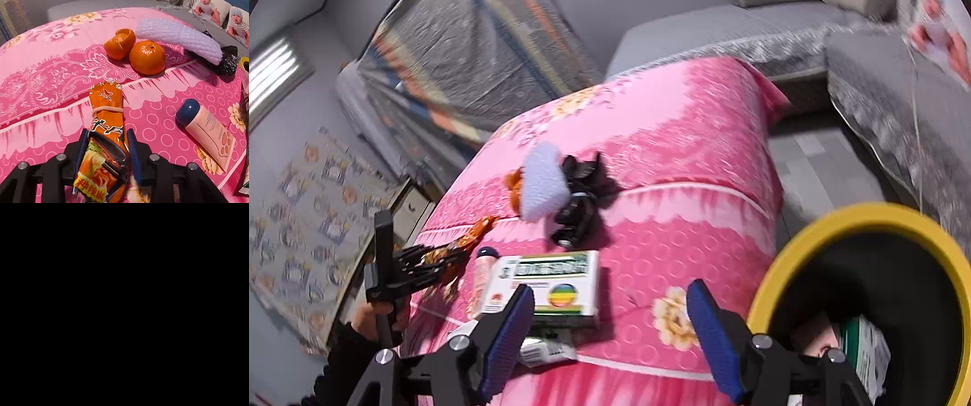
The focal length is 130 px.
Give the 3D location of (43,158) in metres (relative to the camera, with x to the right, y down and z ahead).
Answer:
(-0.086, 0.063, 0.114)

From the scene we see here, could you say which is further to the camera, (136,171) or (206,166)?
(206,166)

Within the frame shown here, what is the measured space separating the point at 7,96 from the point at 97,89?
0.172m

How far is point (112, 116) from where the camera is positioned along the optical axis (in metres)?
0.126

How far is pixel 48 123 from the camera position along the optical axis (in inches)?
5.59

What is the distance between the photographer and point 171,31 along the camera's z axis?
18.2 centimetres

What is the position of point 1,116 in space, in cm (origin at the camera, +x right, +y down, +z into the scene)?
(-19.2, 2.6, 14.0)

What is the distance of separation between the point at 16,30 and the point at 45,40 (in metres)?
1.026

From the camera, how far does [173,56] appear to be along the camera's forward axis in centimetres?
23.5

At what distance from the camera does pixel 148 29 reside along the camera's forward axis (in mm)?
193

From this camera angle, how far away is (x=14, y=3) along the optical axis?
0.584 m

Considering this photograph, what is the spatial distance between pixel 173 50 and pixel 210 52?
0.098m

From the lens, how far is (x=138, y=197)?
0.320ft

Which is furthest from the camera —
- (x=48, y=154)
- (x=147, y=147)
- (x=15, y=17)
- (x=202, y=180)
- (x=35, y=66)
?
(x=15, y=17)

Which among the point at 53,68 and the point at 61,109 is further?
the point at 53,68

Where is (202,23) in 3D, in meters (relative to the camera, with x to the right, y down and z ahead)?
(0.698, -0.649, 0.832)

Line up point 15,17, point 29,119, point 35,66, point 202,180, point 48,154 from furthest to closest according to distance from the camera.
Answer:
point 15,17
point 35,66
point 29,119
point 48,154
point 202,180

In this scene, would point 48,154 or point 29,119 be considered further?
point 29,119

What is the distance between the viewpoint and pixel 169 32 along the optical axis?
182mm

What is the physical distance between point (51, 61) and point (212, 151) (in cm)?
29.1

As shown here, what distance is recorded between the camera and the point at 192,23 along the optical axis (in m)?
0.815

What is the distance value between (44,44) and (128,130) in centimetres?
29.6
